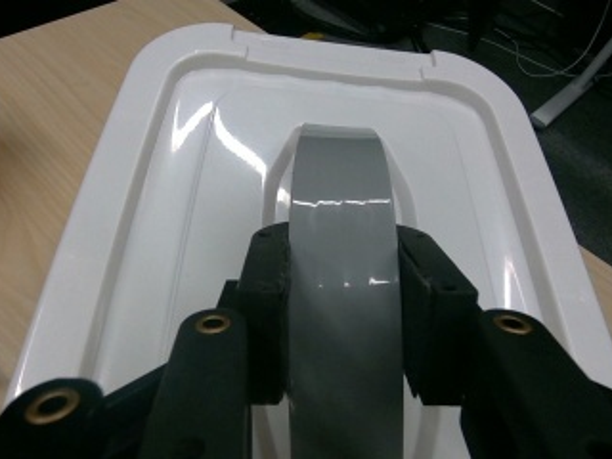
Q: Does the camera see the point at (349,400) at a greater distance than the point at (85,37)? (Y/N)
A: N
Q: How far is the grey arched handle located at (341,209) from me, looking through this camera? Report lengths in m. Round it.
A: 0.10
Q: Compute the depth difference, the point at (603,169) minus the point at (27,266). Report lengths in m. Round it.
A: 1.18
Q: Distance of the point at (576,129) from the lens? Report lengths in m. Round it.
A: 1.58
